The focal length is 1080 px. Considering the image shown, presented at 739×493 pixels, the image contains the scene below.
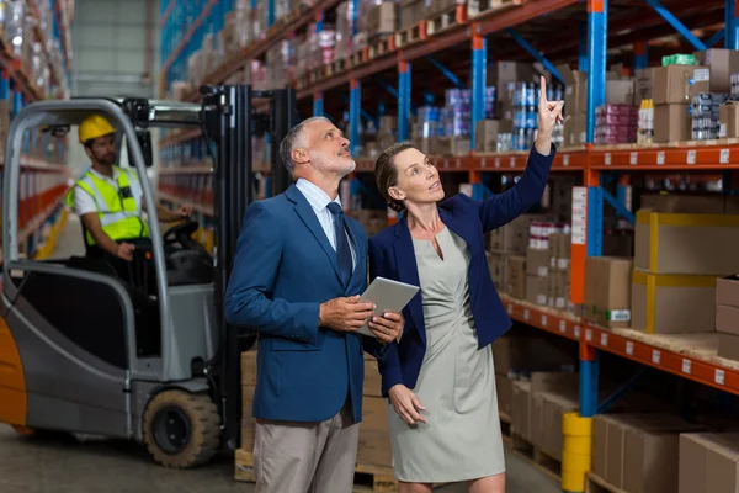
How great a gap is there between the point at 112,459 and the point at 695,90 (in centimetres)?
385

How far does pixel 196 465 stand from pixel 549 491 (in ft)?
6.39

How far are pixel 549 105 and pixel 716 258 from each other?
176cm

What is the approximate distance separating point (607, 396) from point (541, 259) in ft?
2.85

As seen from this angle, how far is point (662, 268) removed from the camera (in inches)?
196

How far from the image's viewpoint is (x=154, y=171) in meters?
38.8

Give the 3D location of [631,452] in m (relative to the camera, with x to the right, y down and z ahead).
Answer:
(1.24, 0.98, 5.12)

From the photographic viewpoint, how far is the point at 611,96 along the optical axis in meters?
5.69

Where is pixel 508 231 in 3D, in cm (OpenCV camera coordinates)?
(88, -10, 684)

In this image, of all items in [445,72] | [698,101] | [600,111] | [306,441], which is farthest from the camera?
[445,72]

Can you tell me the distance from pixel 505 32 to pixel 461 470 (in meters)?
4.36

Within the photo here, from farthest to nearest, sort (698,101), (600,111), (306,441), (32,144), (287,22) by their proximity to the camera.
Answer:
(32,144) > (287,22) > (600,111) > (698,101) > (306,441)

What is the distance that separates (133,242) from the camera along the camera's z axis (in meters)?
6.14

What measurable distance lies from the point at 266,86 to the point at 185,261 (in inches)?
286

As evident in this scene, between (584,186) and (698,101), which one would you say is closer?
(698,101)

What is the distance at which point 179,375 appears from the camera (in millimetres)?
6047

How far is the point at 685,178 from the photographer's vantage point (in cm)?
985

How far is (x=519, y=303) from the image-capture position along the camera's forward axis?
257 inches

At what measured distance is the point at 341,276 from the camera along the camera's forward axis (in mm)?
3303

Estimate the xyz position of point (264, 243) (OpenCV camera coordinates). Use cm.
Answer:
(-31, -1, 318)

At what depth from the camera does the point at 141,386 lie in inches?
240

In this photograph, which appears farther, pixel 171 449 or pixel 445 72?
pixel 445 72

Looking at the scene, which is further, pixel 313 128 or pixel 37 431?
pixel 37 431
